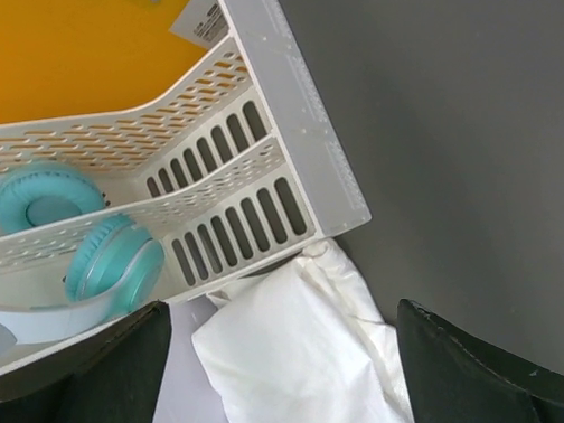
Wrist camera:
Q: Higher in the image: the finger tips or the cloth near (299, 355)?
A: the finger tips
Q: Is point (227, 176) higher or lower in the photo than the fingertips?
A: higher
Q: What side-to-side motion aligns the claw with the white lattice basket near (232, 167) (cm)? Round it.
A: 4 centimeters left
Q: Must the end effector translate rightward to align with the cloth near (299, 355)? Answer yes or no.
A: yes
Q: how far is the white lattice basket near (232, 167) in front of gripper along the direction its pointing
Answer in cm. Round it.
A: 20 centimeters
